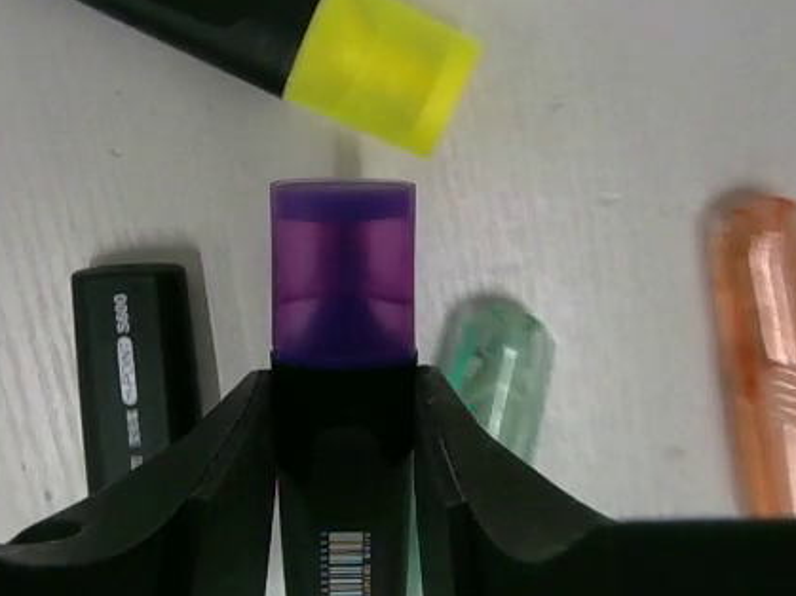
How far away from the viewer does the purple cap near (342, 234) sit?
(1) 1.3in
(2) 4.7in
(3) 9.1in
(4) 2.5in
2
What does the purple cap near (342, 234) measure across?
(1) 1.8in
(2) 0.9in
2
